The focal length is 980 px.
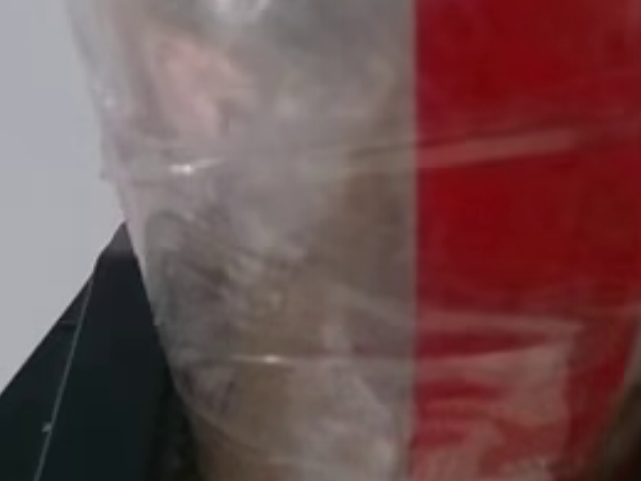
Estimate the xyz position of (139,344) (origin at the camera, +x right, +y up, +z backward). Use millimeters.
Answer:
(-13, -7, -71)

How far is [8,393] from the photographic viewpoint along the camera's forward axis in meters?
0.071

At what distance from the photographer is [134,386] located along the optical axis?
0.068 metres

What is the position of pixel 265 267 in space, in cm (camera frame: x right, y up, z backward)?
(-0.3, -0.1, -5.8)

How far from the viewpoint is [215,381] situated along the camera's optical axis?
6.5 cm

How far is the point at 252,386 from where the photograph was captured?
64 millimetres

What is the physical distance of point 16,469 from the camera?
0.064 meters

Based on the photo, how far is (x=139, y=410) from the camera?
6.7cm

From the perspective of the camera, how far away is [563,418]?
0.211 ft

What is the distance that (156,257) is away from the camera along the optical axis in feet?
0.200

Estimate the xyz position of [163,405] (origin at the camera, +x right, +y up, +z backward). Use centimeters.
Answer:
(-1.1, -1.1, -6.8)

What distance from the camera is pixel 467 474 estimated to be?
0.066 meters
